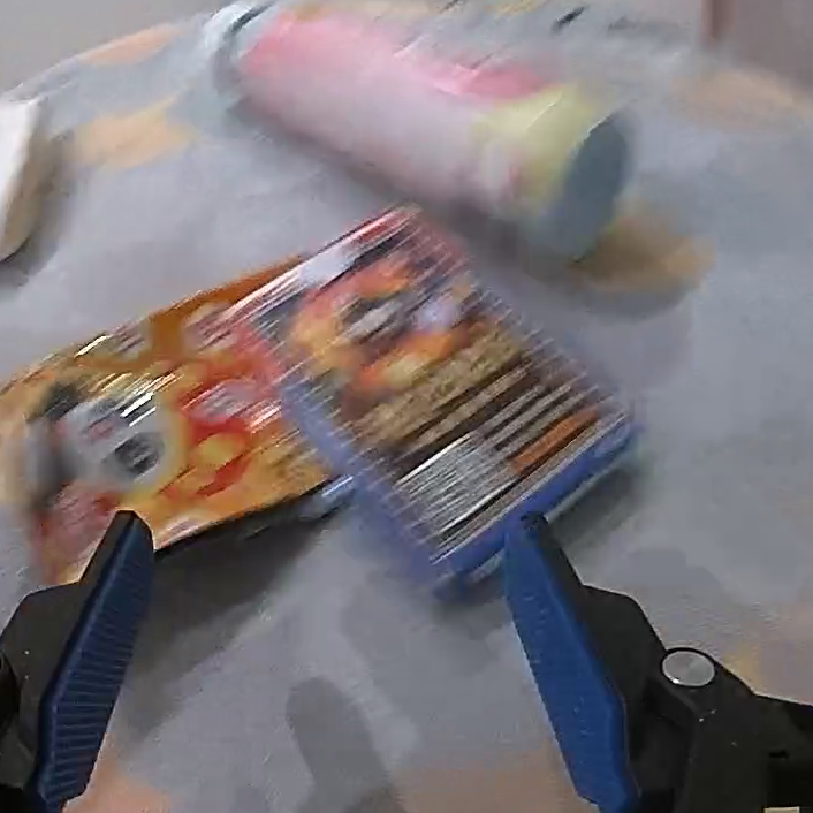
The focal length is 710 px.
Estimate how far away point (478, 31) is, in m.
0.309
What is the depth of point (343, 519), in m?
0.170
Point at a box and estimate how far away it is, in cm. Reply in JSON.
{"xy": [451, 392], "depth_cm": 16.0}
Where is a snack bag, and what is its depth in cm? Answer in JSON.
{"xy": [162, 439], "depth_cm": 17.1}
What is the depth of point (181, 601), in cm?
16.1
